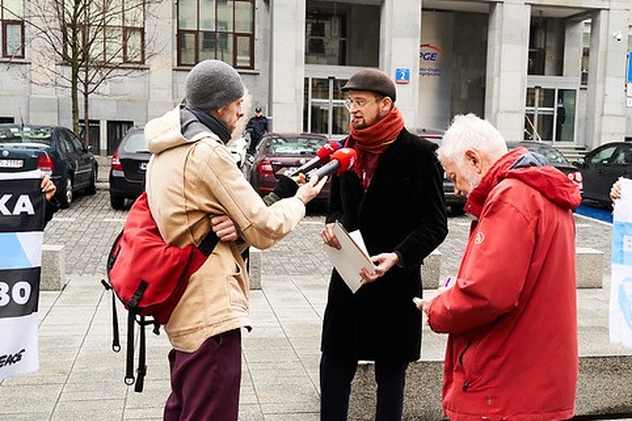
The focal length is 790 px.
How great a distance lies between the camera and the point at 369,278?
339cm

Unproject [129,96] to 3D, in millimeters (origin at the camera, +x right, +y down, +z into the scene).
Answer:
(-7227, -4402, 30475)

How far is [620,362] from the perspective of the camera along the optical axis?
4.98 m

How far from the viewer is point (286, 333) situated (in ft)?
23.0

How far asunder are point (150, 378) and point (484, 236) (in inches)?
145

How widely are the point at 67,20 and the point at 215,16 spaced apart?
6.12 m

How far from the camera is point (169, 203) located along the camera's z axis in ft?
9.44

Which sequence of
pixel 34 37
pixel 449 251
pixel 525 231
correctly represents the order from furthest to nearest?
1. pixel 34 37
2. pixel 449 251
3. pixel 525 231

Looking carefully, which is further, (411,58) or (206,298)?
(411,58)

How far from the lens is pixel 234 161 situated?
115 inches

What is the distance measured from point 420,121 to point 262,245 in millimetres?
33843

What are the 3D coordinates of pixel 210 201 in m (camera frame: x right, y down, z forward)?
(-0.39, -0.03, 2.90)

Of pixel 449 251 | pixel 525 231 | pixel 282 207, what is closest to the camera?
pixel 525 231

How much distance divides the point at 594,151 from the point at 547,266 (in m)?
18.4

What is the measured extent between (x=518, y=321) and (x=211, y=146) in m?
1.24

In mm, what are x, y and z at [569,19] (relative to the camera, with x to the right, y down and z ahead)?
(10831, -8167, 34390)

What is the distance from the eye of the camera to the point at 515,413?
2.58 m

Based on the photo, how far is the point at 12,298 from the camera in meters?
3.48

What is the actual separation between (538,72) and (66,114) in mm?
20335

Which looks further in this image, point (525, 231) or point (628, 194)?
point (628, 194)

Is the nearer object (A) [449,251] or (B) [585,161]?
(A) [449,251]

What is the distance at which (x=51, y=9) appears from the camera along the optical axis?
28942mm

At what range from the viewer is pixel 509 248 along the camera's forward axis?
252cm
